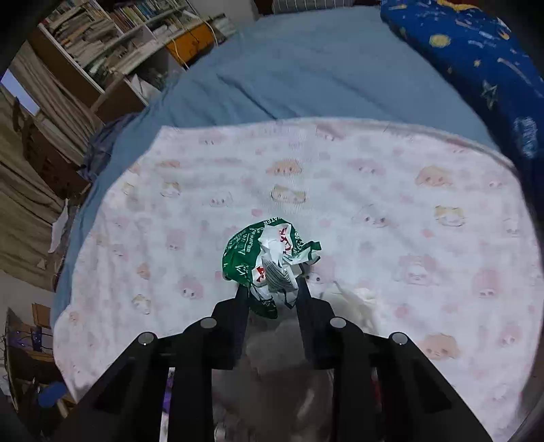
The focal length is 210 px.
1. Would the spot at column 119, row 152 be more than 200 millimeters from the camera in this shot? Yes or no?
Yes.
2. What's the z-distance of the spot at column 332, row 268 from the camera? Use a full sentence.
The depth of the spot at column 332, row 268 is 146 millimeters.
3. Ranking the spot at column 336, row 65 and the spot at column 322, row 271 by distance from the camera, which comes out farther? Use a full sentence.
Looking at the spot at column 336, row 65 and the spot at column 322, row 271, the one further back is the spot at column 336, row 65.
